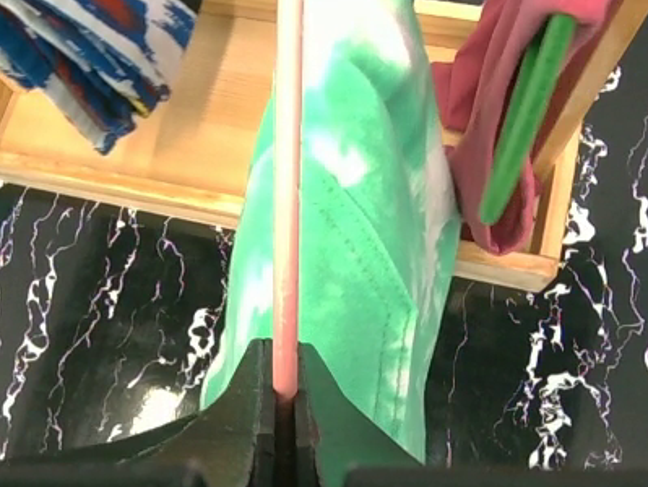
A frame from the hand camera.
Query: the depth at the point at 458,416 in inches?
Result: 20.7 inches
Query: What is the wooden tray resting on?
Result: A black marble-patterned surface
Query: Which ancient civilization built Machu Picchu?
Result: The Inca
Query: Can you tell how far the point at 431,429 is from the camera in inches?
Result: 20.7 inches
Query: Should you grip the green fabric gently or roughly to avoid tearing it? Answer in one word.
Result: Gently
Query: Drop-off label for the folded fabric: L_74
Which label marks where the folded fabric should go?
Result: The folded fabric should go to L_74.
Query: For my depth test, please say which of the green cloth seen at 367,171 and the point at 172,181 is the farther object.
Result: the point at 172,181
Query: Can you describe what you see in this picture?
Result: Pieces of green, reddish-pink and blue patterned fabric lie in and over a light wooden tray on a black surface with white veins, with your dark gripper at the bottom edge.
